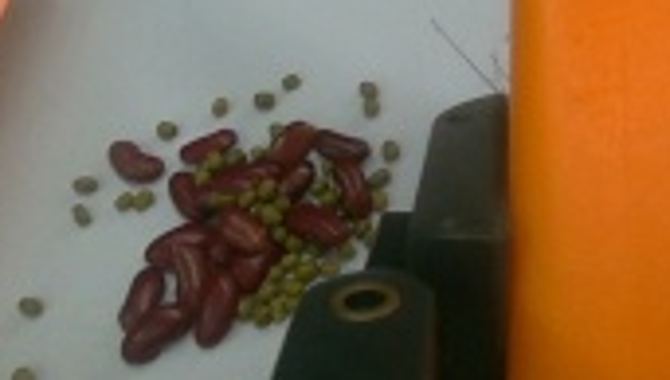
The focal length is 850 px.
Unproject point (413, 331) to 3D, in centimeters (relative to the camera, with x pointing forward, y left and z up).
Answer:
(6.9, -0.6, -1.1)

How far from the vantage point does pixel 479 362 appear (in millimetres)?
79

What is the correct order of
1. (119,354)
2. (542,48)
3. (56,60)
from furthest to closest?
(56,60), (119,354), (542,48)

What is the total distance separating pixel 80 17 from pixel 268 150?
7.6 cm

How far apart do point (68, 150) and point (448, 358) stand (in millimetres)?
173

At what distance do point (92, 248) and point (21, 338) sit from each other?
0.94 inches

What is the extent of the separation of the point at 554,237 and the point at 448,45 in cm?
14.9

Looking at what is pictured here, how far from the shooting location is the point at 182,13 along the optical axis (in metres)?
0.246

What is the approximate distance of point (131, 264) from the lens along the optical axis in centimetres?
21.4

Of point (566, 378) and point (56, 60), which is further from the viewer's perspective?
point (56, 60)

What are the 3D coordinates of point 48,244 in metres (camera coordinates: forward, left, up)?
(0.221, 0.065, -0.012)

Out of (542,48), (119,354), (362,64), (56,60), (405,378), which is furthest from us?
(56,60)

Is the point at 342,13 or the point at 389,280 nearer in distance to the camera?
the point at 389,280

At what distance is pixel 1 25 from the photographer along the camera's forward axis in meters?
0.257

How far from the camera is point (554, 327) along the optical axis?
0.252ft

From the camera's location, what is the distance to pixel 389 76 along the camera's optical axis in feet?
0.727

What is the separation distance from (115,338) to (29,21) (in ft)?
0.330

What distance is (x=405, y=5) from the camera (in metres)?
0.231

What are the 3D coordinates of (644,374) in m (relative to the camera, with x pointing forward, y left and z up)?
(0.073, -0.027, -0.017)

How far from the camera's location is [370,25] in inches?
9.06

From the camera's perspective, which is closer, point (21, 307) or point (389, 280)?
point (389, 280)

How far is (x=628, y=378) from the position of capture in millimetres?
73

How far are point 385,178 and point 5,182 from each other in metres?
0.095
